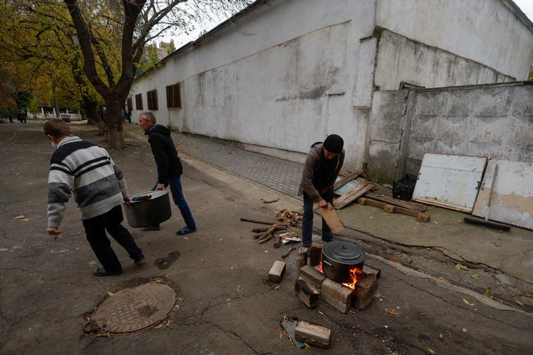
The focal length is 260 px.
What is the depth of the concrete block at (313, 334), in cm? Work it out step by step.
Opposite edges: (294, 328), (331, 339)
True size ≈ 33.0 cm
Size in the image = √((331 - 294)² + (339 - 328)²) = 39 px
Depth = focal length · true size / size in the image = 260 · 33.0 / 39 = 220.0 cm
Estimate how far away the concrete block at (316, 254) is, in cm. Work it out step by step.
Opposite edges: (316, 243), (314, 266)
True size ≈ 28.8 cm
Size in the image = √((316 - 314)² + (266 - 243)²) = 23 px
Depth = focal length · true size / size in the image = 260 · 28.8 / 23 = 325.6 cm
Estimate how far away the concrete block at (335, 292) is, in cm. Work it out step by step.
Opposite edges: (322, 282), (351, 298)
True size ≈ 34.2 cm
Size in the image = √((351 - 322)² + (298 - 282)²) = 33 px
Depth = focal length · true size / size in the image = 260 · 34.2 / 33 = 269.5 cm
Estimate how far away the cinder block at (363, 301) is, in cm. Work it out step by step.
Opposite edges: (352, 300), (372, 300)
True size ≈ 21.0 cm
Size in the image = 372 - 352 = 20 px
Depth = focal length · true size / size in the image = 260 · 21.0 / 20 = 273.0 cm
